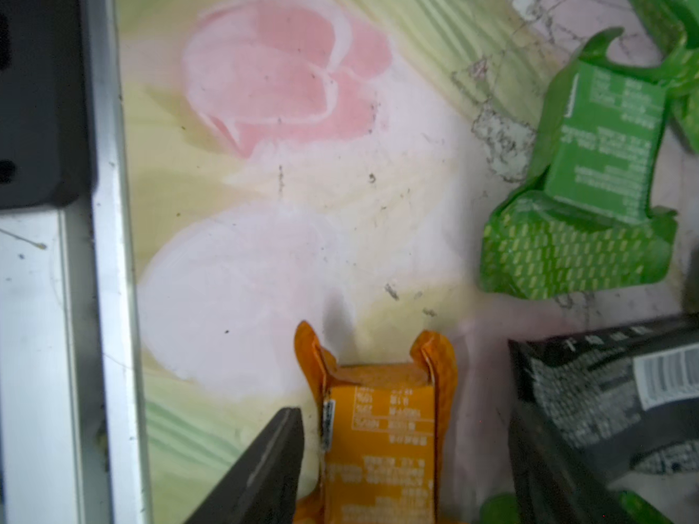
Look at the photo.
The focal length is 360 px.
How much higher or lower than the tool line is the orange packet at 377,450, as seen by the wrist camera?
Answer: 0.8 cm down
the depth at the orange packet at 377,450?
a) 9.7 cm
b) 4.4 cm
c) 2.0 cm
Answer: a)
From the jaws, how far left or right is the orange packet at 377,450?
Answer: 0.8 cm to the left
